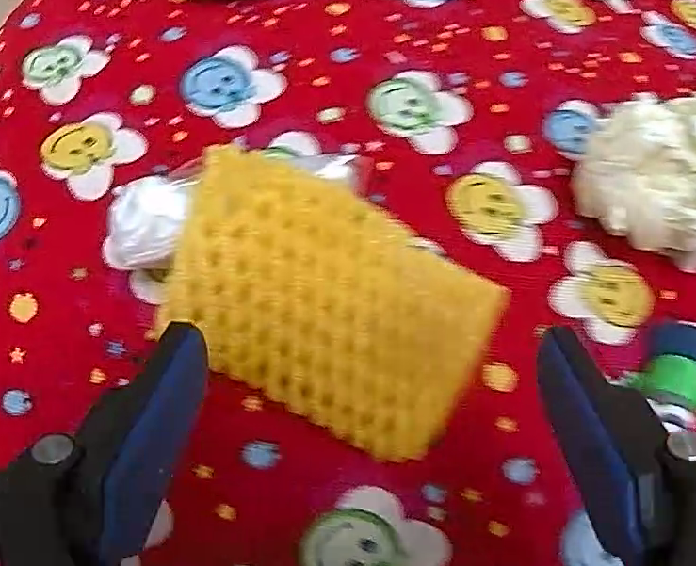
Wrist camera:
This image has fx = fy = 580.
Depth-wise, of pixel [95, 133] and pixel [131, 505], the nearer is pixel [131, 505].
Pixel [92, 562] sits 6.7 cm from the camera.
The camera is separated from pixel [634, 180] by 17.5 cm.
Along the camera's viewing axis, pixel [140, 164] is 18.9 cm out.
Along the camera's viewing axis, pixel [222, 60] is 21.6 cm out.
